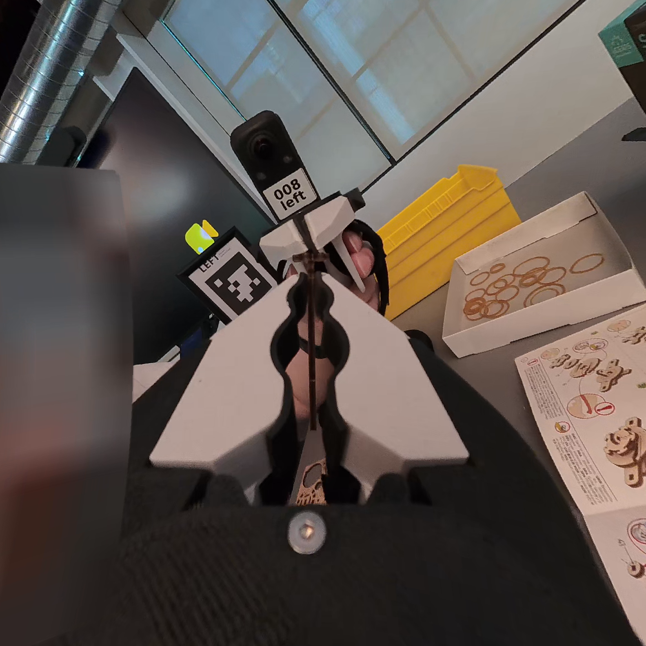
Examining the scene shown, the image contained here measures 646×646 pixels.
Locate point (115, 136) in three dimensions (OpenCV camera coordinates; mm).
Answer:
(-944, -848, 1394)

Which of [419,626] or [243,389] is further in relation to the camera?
[243,389]

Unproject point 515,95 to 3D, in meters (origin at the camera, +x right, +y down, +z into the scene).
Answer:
(1.358, -1.634, 2.295)

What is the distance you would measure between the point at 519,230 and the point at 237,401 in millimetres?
483

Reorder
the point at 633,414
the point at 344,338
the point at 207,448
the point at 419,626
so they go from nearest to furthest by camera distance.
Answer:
the point at 419,626 < the point at 207,448 < the point at 344,338 < the point at 633,414

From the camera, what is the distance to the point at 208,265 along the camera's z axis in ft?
3.048

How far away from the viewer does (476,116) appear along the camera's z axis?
238.4 centimetres

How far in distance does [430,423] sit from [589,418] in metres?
0.218

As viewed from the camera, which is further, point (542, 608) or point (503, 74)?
point (503, 74)

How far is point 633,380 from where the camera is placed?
0.226 metres

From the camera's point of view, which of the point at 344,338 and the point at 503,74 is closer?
the point at 344,338

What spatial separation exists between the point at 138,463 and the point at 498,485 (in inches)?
2.67

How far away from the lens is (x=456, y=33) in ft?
7.321

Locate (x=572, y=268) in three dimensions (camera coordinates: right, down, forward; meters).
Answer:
(0.266, -0.061, 0.361)

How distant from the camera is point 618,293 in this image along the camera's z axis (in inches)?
11.01

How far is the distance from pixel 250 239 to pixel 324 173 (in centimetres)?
157.0

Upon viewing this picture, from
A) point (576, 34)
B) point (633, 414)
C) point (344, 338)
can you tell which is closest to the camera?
point (344, 338)

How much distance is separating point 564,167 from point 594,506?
21.76 inches

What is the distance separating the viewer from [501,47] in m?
2.232

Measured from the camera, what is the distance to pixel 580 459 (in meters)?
0.216

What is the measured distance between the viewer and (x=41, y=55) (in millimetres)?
1918

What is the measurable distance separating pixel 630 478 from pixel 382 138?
114.24 inches

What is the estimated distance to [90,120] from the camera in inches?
103.32
